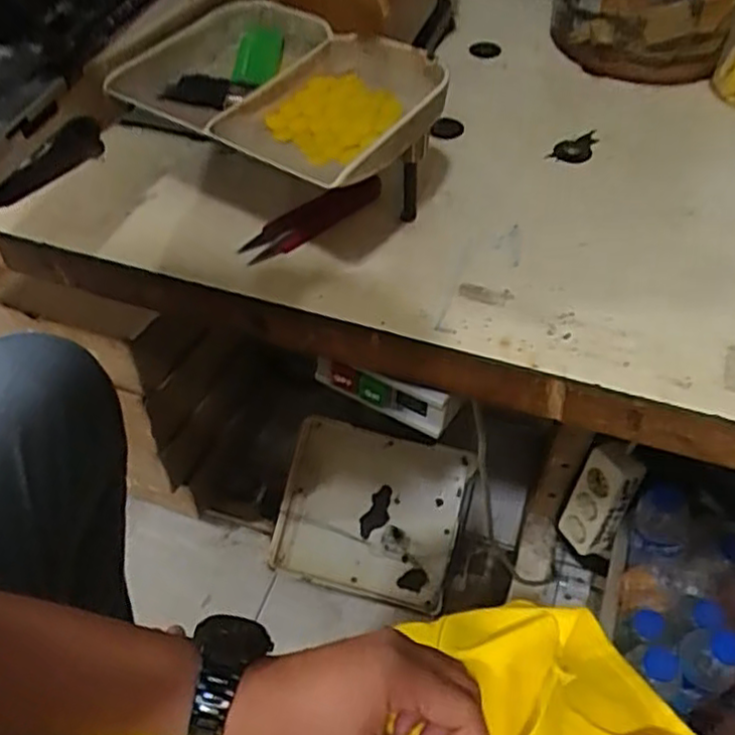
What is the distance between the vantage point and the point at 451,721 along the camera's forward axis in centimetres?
36.6

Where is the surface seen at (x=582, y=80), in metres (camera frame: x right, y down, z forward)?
(0.164, -0.219, 0.541)

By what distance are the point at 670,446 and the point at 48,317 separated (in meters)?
0.669

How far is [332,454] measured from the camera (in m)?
1.054

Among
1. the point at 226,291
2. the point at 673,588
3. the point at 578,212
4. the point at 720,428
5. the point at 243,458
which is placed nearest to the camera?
the point at 720,428

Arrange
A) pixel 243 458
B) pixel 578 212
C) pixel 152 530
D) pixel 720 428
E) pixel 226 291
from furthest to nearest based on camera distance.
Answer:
pixel 243 458 → pixel 152 530 → pixel 578 212 → pixel 226 291 → pixel 720 428

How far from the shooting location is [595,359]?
0.376 m

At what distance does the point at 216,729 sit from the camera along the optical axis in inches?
14.41

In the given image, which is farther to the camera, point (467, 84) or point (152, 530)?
point (152, 530)

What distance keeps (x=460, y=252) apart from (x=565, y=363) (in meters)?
0.100

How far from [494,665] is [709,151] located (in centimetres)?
37.1

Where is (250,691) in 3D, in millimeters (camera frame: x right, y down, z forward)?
(-61, 169, 370)

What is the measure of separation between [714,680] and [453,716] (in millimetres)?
500

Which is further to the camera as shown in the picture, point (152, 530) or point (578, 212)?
point (152, 530)

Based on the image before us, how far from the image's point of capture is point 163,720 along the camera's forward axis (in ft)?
1.207

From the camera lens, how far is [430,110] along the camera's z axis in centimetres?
37.4

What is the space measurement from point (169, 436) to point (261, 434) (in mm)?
269

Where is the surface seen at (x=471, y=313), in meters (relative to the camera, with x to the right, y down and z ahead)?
(0.059, -0.030, 0.398)

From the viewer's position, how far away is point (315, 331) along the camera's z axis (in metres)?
0.413

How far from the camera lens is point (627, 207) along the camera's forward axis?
18.04 inches

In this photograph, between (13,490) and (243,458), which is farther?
(243,458)

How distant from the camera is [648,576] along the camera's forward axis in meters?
0.834

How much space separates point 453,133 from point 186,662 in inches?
15.06
